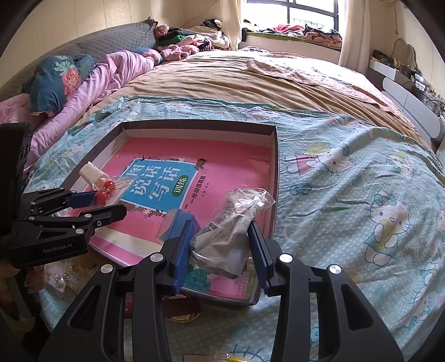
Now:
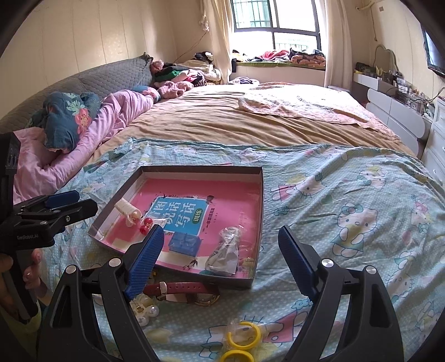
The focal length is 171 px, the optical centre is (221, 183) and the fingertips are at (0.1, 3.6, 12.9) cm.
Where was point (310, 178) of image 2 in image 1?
[336, 150]
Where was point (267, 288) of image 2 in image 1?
[274, 308]
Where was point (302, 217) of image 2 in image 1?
[328, 202]
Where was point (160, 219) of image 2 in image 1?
[131, 187]
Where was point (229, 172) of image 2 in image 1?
[231, 130]
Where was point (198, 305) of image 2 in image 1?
[170, 321]
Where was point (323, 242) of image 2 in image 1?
[354, 242]
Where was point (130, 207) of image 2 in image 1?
[96, 172]
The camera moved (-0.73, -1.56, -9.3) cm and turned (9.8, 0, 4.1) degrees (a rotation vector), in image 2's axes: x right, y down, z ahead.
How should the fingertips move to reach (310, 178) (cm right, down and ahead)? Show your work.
Match in image 1: (336, 150)
Lens distortion: too large to triangulate
Depth by eye ≈ 31.2 cm
Right of the camera ≈ 18.2 cm
Down from the camera ≈ -0.9 cm
From the fingertips = (right, down, depth) - fingertips = (18.2, -0.9, 31.2) - (0.1, 3.6, 12.9) = (18.1, -4.5, 18.3) cm
Would closing now pinch that exact spot? no
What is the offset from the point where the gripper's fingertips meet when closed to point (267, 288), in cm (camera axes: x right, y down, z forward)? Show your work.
Match in image 1: (274, 308)
Lens distortion: too large to triangulate
Depth by eye ≈ 18.4 cm
Right of the camera ≈ 6.0 cm
Down from the camera ≈ 13.5 cm
From the fingertips = (right, down, depth) - fingertips = (6.0, 13.5, 18.4) - (0.1, 3.6, 12.9) = (5.9, 9.9, 5.5) cm
Would closing now pinch that exact spot? no
